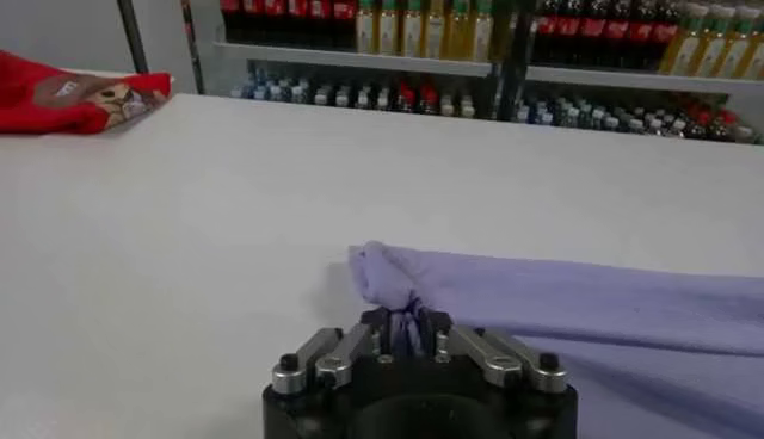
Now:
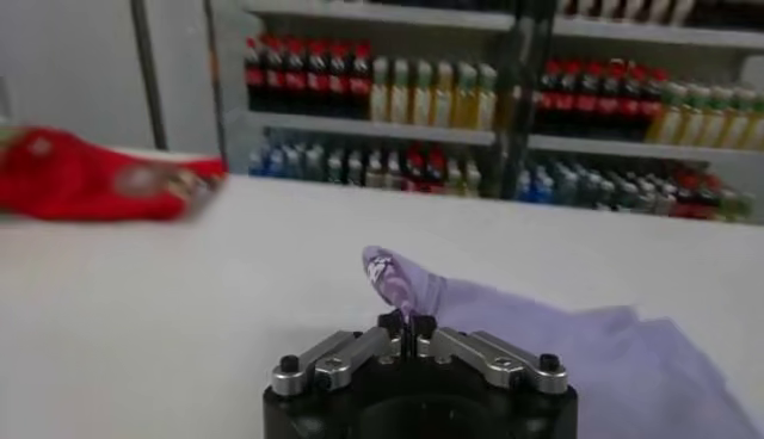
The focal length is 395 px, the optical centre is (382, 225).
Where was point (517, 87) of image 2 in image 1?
[515, 11]
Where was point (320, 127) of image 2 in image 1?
[303, 59]
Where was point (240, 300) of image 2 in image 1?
[149, 212]
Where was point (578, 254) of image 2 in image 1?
[553, 172]
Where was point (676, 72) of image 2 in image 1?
out of view
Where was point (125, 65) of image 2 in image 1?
out of view
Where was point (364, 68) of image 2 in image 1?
out of view
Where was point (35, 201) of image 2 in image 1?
out of view
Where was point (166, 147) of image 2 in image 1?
hidden
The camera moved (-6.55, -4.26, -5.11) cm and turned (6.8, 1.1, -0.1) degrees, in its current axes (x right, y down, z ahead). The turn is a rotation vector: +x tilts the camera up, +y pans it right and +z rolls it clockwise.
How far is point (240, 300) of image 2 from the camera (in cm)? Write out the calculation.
Same point in image 1: (149, 212)
Lens distortion: small
With the camera's turn undone = (149, 212) rotated by (-6.8, -1.1, 0.1) degrees = (138, 259)
Shift in x = 138 - 240 = -102 px
Pixels from centre = 138 - 382 = -244 px
Depth = (focal length * move right - pixels from centre * move ahead) / shift = (395 * (-6.55) - (-244) * (-5.11)) / (-102) = (-2587.25 - 1246.84) / (-102) = -3834.09 / (-102) = 37.6 cm
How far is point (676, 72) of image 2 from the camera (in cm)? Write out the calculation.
Same point in image 1: out of view, so can't triangulate
Depth by eye: about 154.2 cm
